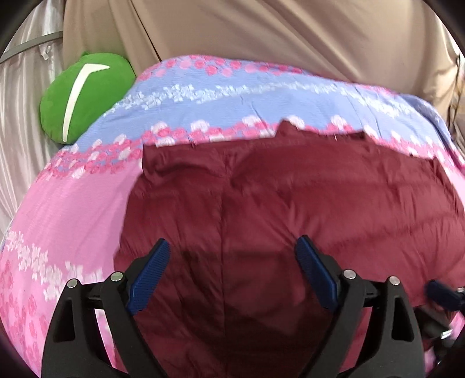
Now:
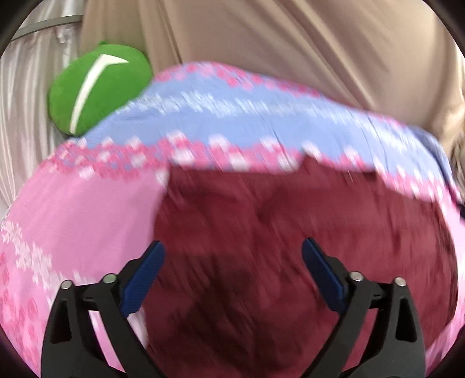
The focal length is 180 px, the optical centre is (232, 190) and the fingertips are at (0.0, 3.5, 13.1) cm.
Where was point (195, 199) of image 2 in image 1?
[167, 174]
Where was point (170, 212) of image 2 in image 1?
[145, 189]
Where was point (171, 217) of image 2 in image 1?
[145, 194]
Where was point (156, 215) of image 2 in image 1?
[131, 193]
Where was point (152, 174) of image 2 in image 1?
[135, 162]
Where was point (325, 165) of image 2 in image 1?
[307, 130]
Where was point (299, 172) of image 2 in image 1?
[276, 137]
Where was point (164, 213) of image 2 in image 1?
[139, 191]
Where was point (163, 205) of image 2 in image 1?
[138, 184]
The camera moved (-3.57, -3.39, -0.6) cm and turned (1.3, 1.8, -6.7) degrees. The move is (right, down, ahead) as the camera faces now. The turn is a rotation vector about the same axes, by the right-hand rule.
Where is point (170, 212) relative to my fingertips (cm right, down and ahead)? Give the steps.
In image 1: (145, 189)
Lens distortion: too large to triangulate
Depth ≈ 18.3 cm
Right of the camera ≈ -6.5 cm
Down from the camera ≈ 2.4 cm
Offset = (right, down, depth) − fingertips = (-6.5, 2.4, 18.3) − (0.0, 3.5, 13.1) = (-6.5, -1.1, 5.2) cm
Would closing now pinch that exact spot? no
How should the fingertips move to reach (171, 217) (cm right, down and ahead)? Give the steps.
In image 1: (145, 194)
Lens distortion: too large to triangulate
Depth ≈ 17.8 cm
Right of the camera ≈ -6.3 cm
Down from the camera ≈ 2.9 cm
Offset = (right, down, depth) − fingertips = (-6.3, 2.9, 17.8) − (0.0, 3.5, 13.1) = (-6.3, -0.6, 4.7) cm
Would closing now pinch that exact spot? no
